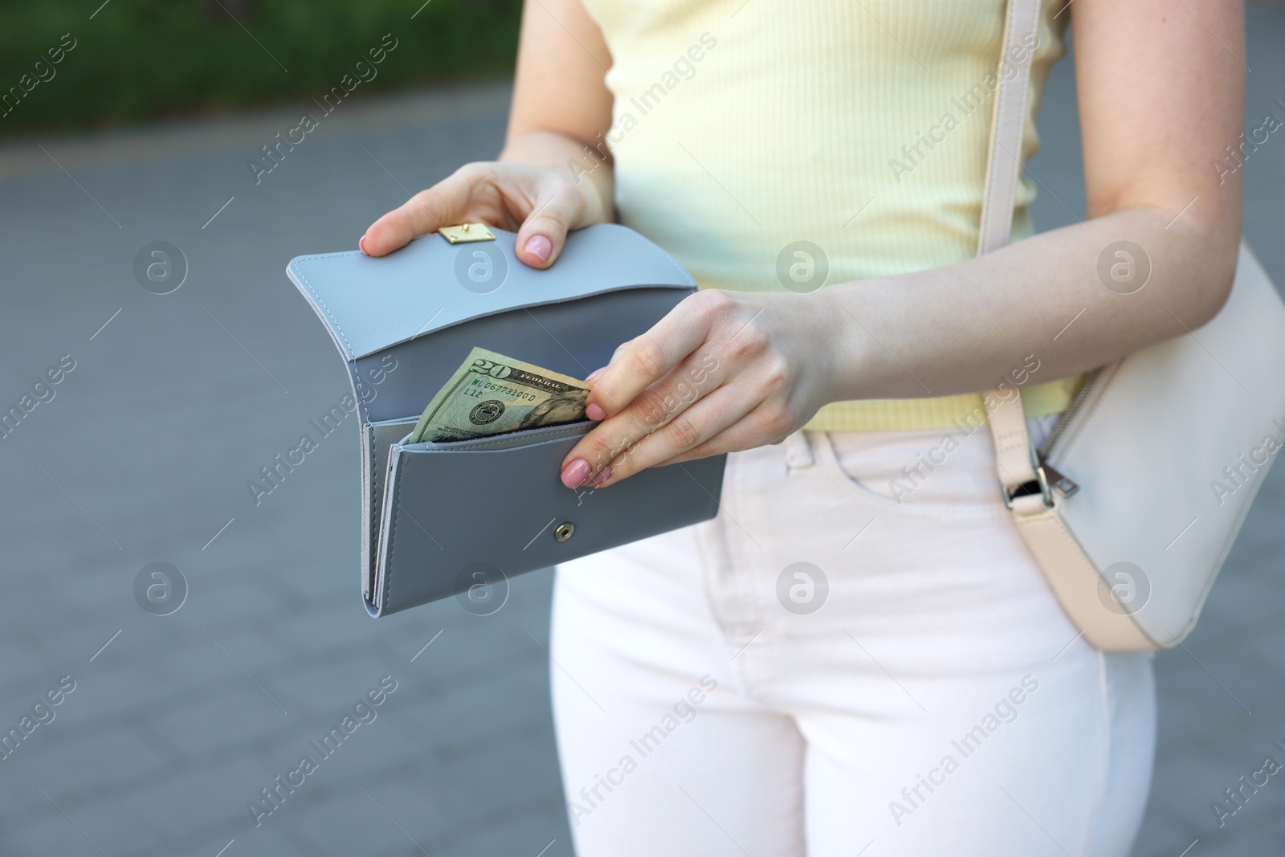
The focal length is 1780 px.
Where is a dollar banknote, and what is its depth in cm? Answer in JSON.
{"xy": [499, 400], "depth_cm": 87.1}
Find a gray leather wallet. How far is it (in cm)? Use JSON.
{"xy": [503, 471], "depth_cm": 89.7}
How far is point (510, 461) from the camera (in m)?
0.896
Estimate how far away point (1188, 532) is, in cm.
101.7
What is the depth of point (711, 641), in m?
1.040
